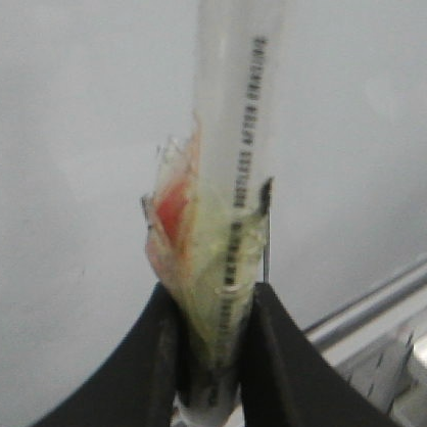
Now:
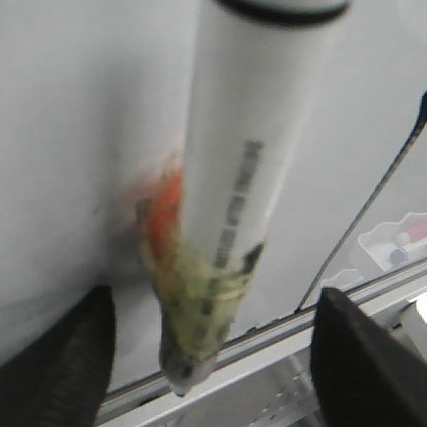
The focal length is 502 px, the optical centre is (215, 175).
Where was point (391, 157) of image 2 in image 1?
hidden
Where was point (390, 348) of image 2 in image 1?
on the gripper
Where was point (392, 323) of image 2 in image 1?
[407, 377]
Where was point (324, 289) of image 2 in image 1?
on the gripper
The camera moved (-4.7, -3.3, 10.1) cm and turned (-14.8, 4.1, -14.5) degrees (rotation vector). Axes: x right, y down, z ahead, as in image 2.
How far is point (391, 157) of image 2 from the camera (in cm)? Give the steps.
Same point in image 1: hidden, so can't triangulate
Depth by eye ≈ 15.0 cm
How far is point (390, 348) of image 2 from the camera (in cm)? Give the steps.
Same point in image 1: it moves with the camera, so can't triangulate
Depth by eye ≈ 8.7 cm
